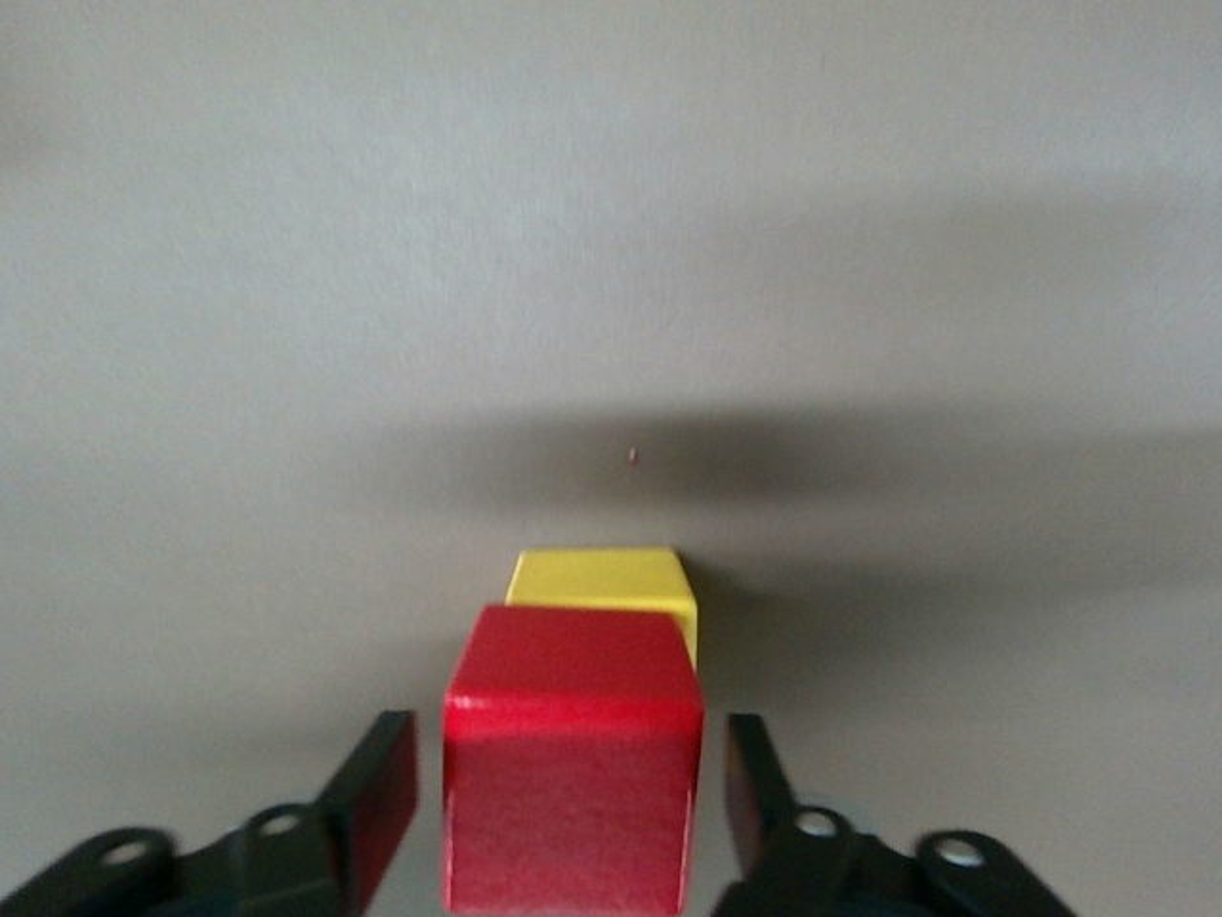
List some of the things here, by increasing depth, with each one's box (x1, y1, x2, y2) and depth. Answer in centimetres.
red block: [443, 606, 703, 915], 13.8 cm
yellow block: [506, 548, 697, 667], 20.9 cm

